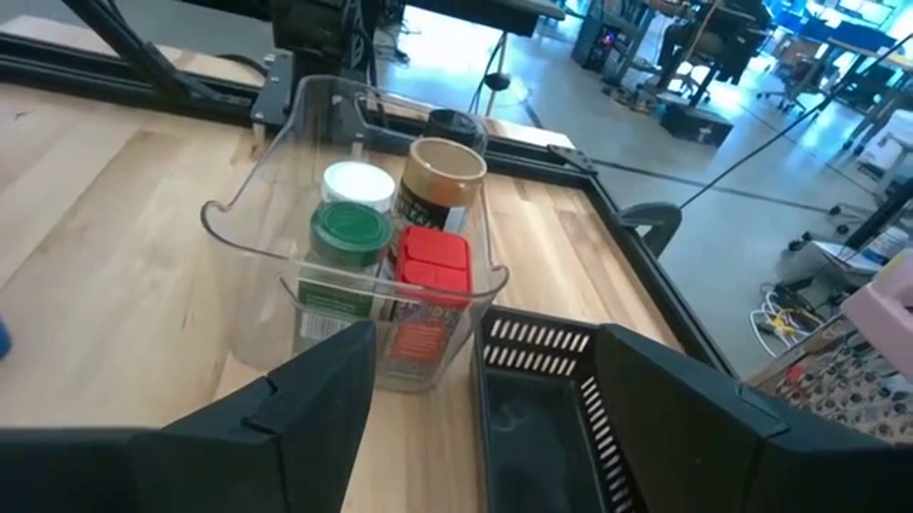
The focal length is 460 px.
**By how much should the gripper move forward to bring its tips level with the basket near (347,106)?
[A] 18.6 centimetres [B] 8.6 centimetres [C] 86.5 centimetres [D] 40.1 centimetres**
D

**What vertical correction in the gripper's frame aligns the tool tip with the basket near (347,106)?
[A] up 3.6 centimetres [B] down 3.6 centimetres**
A

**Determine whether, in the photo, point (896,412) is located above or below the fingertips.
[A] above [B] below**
B

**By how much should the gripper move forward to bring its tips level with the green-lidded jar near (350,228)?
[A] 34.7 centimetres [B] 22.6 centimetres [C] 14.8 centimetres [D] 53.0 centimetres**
C

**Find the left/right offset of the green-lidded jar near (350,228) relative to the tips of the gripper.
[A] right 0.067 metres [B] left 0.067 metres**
B

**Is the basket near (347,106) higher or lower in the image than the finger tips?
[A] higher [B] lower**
A

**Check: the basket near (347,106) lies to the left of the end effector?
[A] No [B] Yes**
B

